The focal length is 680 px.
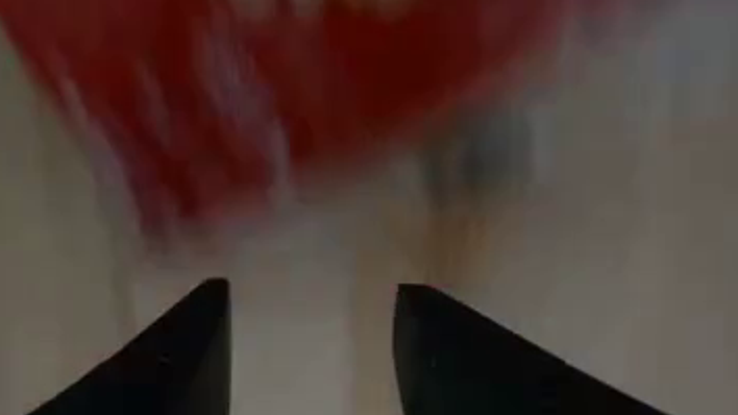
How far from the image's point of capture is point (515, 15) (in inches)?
3.90

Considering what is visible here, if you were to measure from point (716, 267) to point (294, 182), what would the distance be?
0.226 ft

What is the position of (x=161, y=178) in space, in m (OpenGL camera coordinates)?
(-0.035, 0.005, -0.109)

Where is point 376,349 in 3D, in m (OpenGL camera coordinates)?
(0.001, -0.025, -0.123)

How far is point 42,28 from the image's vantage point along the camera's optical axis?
9.7cm

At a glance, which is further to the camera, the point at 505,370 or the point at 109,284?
the point at 109,284

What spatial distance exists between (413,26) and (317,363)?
63 mm

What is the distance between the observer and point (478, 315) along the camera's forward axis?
0.094 m

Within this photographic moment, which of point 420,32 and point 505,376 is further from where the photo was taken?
point 420,32

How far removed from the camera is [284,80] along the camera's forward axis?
0.101m

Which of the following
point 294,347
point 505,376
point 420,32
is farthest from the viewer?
point 294,347

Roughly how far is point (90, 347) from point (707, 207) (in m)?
0.109

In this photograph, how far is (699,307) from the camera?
12.1cm

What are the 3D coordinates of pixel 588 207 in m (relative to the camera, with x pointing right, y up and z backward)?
(0.034, 0.000, -0.113)

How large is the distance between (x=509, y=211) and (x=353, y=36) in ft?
0.125

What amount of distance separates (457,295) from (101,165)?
64 mm

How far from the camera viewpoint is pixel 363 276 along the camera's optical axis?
11.7 centimetres

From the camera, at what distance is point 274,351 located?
12.3cm

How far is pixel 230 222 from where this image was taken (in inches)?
4.44

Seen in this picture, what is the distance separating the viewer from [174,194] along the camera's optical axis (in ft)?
0.361

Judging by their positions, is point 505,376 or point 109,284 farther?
point 109,284

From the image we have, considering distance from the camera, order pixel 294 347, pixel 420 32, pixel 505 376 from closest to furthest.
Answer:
pixel 505 376
pixel 420 32
pixel 294 347

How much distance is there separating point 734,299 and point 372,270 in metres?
0.059
